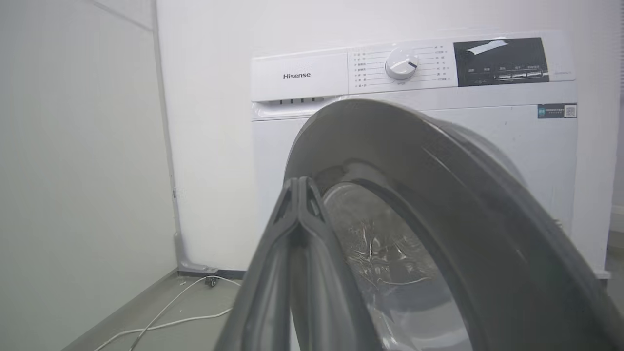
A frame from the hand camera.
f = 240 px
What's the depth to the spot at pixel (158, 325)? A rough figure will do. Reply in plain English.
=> Roughly 94 centimeters from the viewpoint.
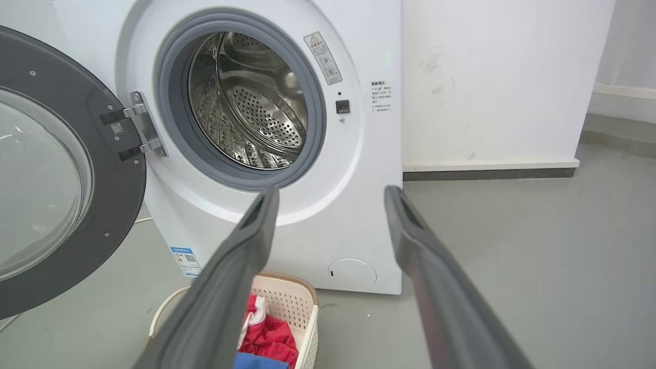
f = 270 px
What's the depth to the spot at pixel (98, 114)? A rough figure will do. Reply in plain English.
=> Roughly 47 centimeters from the viewpoint.
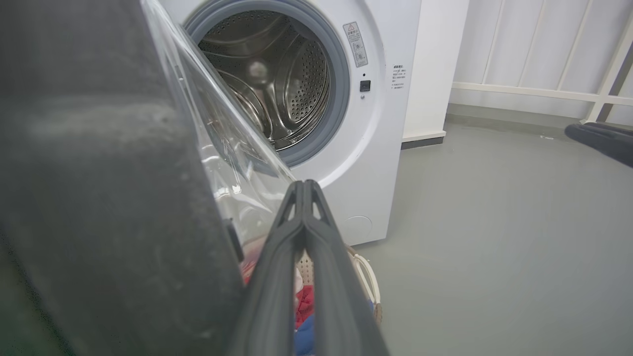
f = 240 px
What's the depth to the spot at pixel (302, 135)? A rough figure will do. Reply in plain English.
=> Roughly 57 centimeters from the viewpoint.
